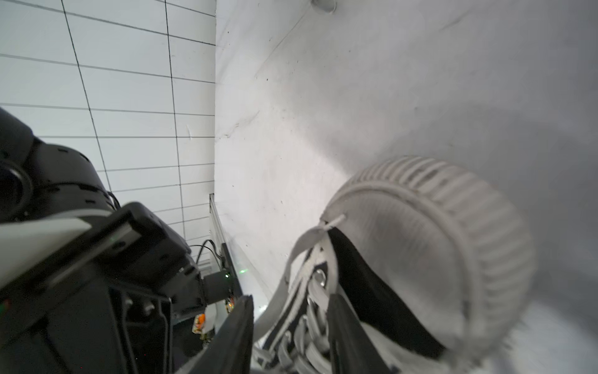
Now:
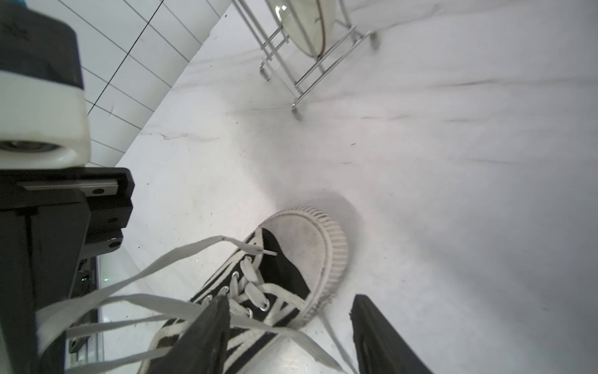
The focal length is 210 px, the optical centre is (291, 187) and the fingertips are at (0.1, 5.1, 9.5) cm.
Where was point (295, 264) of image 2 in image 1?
[393, 287]
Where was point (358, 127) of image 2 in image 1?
out of view
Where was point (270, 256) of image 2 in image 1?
[356, 272]
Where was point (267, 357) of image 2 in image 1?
out of view
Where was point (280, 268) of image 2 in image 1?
[373, 292]
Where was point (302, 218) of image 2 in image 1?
[381, 195]
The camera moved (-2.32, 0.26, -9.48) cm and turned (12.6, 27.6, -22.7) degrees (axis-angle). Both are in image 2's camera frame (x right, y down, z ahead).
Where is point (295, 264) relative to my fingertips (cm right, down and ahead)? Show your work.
In image 1: (393, 287)
Lens distortion: small
With the camera's turn undone = (393, 287) rotated by (-12.6, -27.6, 22.7) degrees = (235, 357)
Shift in y = 357 − 264 = 93 px
Pixels from centre = 357 − 187 = 170 px
Depth = (focal length × move down − pixels from centre × move ahead) ÷ shift = (210 × 0.26 − 170 × (-9.48)) ÷ 93 = (54.6 − (-1611.6)) ÷ 93 = 1666.2 ÷ 93 = 17.9 cm
Right of the camera ≈ 0.4 cm
Down from the camera ≈ 6.1 cm
Offset = (right, down, depth) − fingertips = (0.4, 6.1, 17.9) − (0.1, 5.1, 9.5) = (0.3, 1.0, 8.4) cm
Between the fingers? no
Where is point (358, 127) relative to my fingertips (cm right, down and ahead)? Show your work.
In image 1: out of view, so can't triangulate
Depth ≈ 23.2 cm
Right of the camera ≈ 7.5 cm
Down from the camera ≈ -6.2 cm
Offset = (right, down, depth) − fingertips = (7.5, -6.2, 23.2) − (0.1, 5.1, 9.5) = (7.4, -11.3, 13.7) cm
Between the fingers? no
